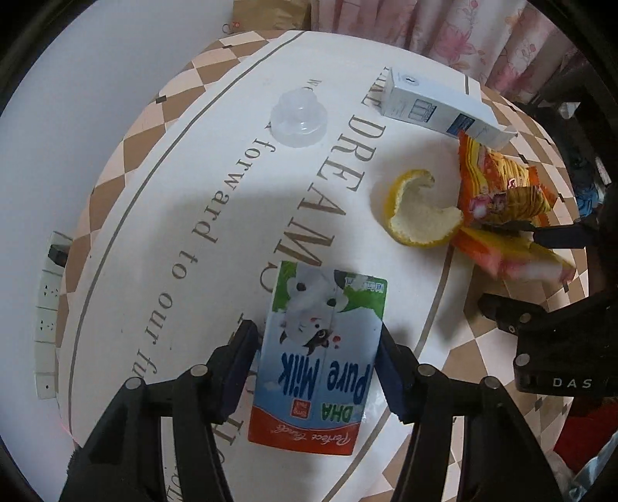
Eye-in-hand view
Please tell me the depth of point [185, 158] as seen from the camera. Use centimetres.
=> ~15.0cm.
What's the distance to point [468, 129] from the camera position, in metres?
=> ~0.146m.
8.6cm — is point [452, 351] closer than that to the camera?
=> No.
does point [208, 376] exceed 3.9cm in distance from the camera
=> Yes.
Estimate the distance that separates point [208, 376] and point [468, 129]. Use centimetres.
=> ~24.0cm.
